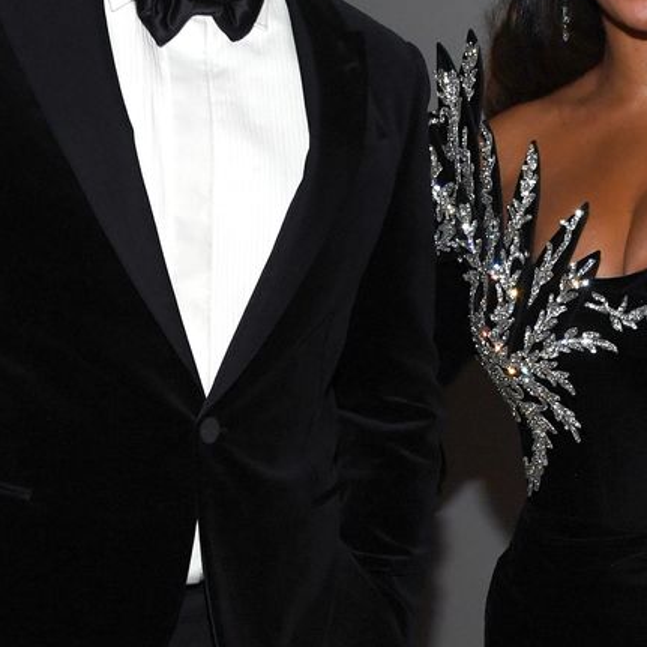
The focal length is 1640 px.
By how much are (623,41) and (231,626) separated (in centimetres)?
104

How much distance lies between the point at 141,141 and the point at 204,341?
8.6 inches

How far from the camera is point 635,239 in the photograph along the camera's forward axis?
2.14 meters

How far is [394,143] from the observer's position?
1.88 meters

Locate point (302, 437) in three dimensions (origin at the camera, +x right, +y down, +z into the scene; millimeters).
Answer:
(-22, 124, 1807)

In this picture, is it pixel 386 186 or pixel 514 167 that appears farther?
pixel 514 167

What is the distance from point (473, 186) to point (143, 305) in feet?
2.65

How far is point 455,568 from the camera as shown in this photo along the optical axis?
12.8 feet

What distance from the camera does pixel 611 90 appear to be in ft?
7.62

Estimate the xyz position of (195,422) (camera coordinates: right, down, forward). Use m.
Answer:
(-0.13, 0.10, 1.68)

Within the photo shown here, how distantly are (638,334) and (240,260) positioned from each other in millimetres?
603

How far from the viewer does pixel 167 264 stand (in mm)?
1692

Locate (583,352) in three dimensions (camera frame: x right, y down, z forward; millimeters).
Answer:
(336, 37, 2117)

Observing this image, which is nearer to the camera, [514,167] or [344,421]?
[344,421]

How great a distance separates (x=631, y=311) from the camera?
2.07 metres

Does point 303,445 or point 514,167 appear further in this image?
point 514,167

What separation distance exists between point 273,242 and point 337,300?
0.38 ft

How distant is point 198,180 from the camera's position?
1724 mm

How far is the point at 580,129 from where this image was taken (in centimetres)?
232

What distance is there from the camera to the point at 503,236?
2.26 m

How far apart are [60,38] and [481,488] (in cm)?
234
